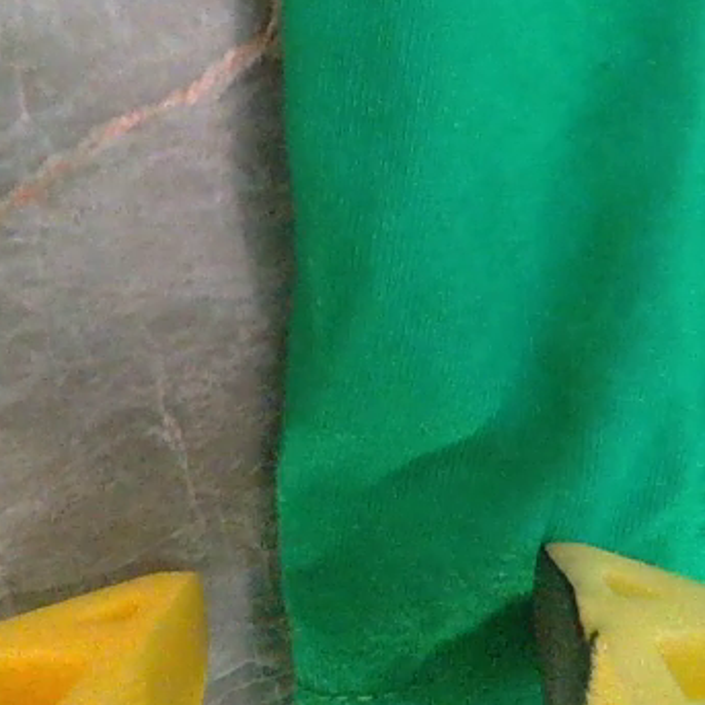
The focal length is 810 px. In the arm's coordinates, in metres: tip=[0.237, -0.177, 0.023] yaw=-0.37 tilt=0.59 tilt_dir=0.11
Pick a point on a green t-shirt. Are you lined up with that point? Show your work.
Green t-shirt: pixel (652, 70)
Going straight down, the gripper lands at: (336, 559)
Gap right in the picture ~ 0.051 m
Gap up in the picture ~ 0.059 m
Picture right, in the arm's axes = (cos(yaw), sin(yaw)) = (cos(-0.37), sin(-0.37)) = (0.932, -0.362)
Picture up, in the arm's axes = (-sin(yaw), cos(yaw)) = (0.362, 0.932)
Move = gap right * picture right + gap up * picture up = 0.051 * (0.932, -0.362) + 0.059 * (0.362, 0.932) = (0.069, 0.037) m
New position = tip + move = (0.237, -0.177) + (0.069, 0.037) = (0.306, -0.140) m
Distance to move = sqrt(0.069**2 + 0.037**2) = 0.078 m
Lined up (within 0.02 m)? 0.078 >= 0.02, so no
